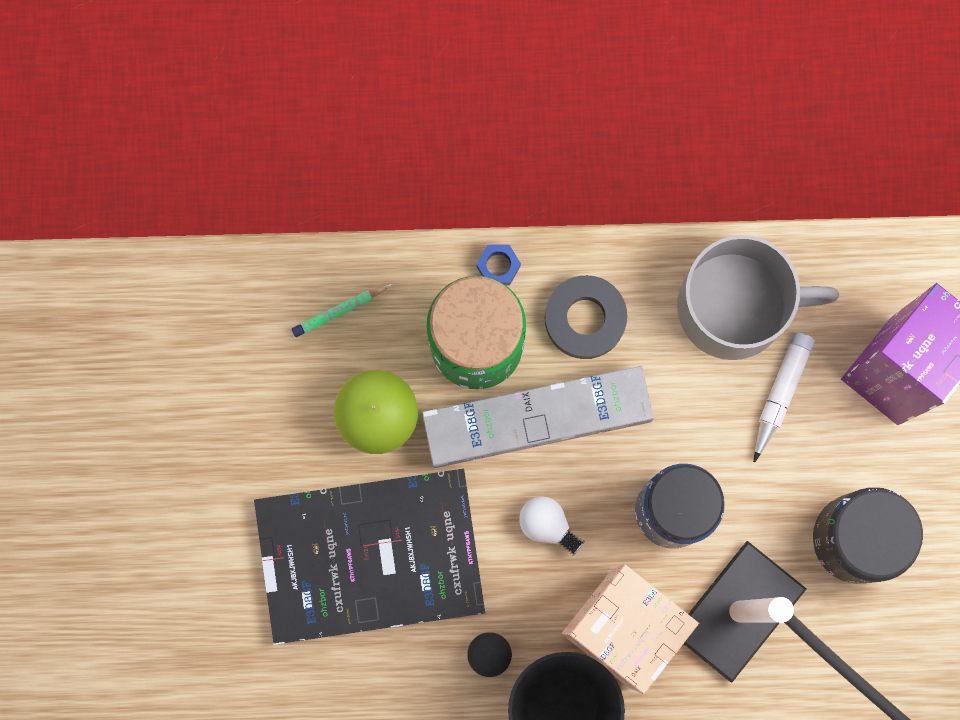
The box at (537, 417) is less than 100 centimetres from camera, true? True or false?
false
Give me the depth of the bulb at (548, 524). Tell me briefly.
Somewhere near 185 centimetres.
Point (435, 526) and point (765, 313): distance? Answer in a sentence.
That's roughly 33 centimetres.
What depth would a depth sensor at the camera report for point (435, 526)? Answer in a sentence.
The camera is 187 centimetres from point (435, 526).
